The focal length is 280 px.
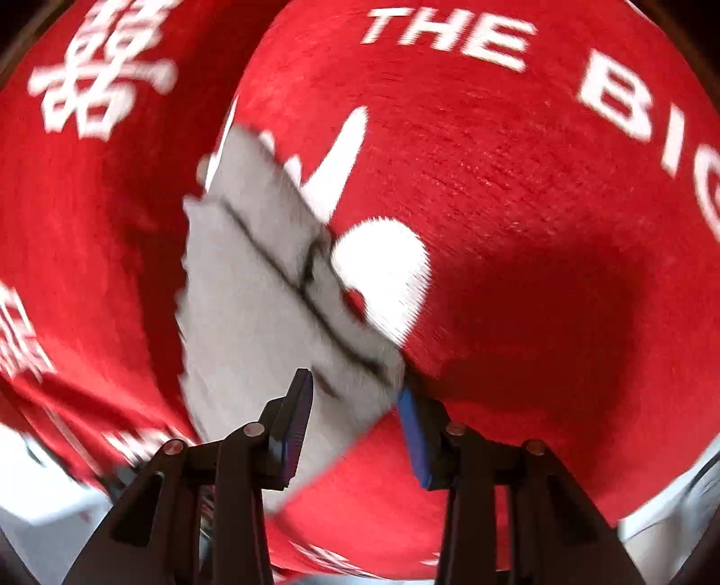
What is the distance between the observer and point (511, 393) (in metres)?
0.088

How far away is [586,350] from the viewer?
67 millimetres

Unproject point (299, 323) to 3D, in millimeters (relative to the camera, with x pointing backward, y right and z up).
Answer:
(-148, -28, -11)

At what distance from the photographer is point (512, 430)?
8.9cm

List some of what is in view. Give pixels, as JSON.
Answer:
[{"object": "gray cloth", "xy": [270, 324]}]

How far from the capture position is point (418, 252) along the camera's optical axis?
0.341 ft

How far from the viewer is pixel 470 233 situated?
8.9 cm

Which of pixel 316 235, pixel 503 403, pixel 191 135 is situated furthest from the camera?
pixel 191 135

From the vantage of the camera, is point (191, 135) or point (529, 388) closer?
point (529, 388)

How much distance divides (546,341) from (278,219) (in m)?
0.144

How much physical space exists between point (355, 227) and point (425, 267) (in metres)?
0.038

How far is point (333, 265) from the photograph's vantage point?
13.4 centimetres

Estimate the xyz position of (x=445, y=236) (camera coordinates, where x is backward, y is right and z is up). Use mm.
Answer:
(-95, 34, 24)

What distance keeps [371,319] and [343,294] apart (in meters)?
0.019

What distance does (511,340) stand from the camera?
0.281 feet

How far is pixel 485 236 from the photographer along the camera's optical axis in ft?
0.280

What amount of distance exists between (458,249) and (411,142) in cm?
4.7

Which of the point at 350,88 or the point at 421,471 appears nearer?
the point at 421,471
